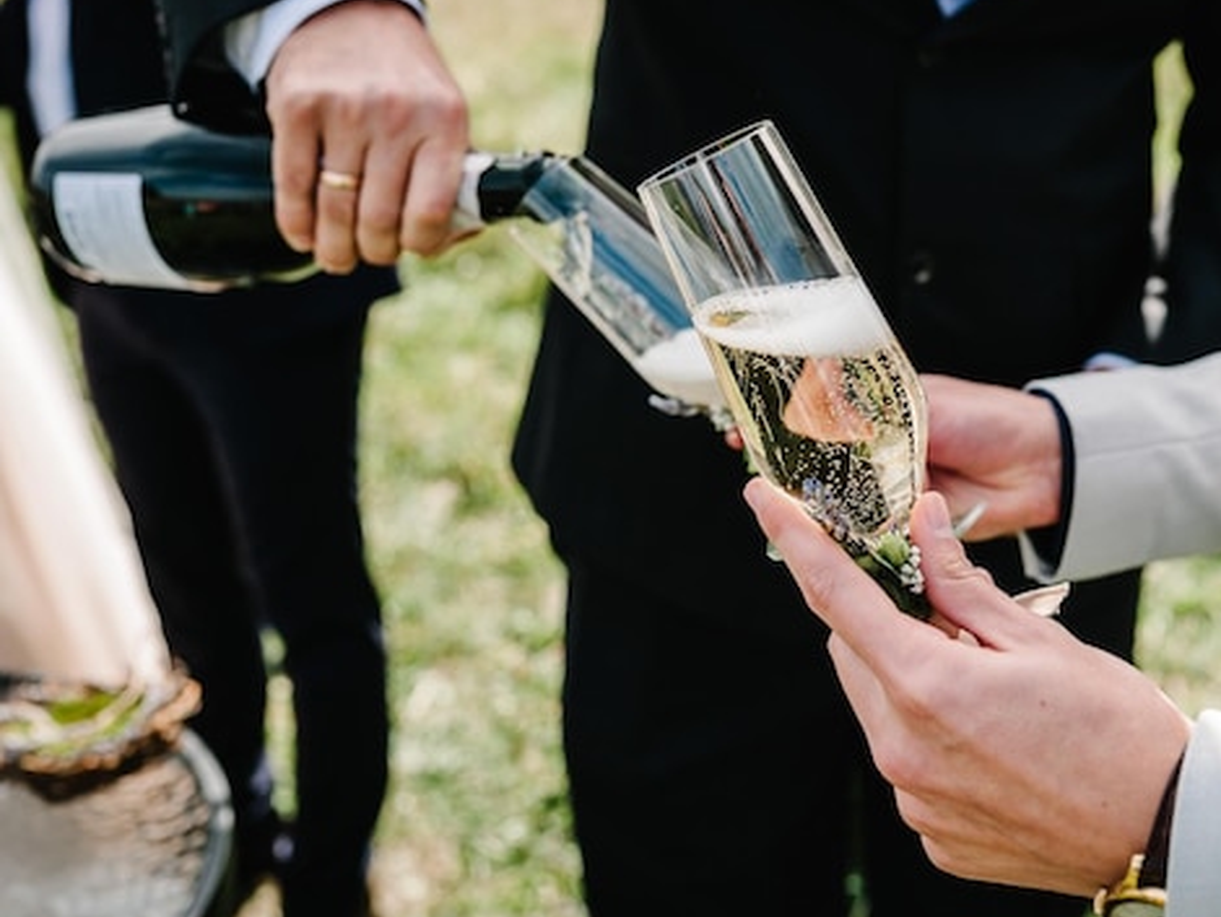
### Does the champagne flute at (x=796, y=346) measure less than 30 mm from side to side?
Nope

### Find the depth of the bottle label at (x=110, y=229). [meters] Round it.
0.91 m

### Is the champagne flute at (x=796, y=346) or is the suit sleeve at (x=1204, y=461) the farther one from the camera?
The suit sleeve

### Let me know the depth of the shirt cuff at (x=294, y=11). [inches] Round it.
33 in

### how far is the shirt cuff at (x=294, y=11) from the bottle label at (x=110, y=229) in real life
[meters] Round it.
0.14 m

